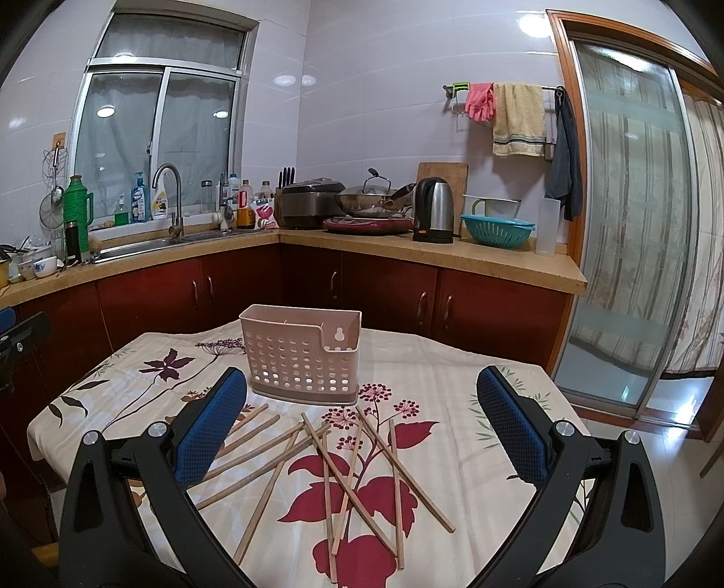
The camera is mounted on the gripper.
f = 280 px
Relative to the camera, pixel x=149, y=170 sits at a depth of 110.2 cm.
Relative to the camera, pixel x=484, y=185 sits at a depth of 112.3 cm.
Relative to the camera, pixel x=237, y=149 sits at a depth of 145.8 cm.
